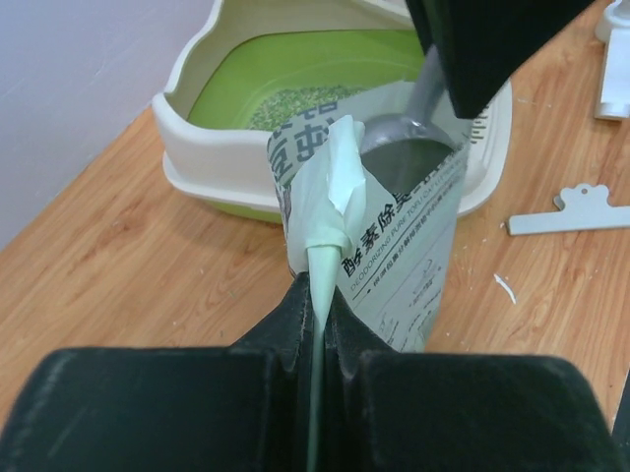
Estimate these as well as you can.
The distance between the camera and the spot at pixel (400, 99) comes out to 0.20 m.
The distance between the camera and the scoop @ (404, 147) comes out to 0.20 m.
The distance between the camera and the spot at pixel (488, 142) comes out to 0.35 m.
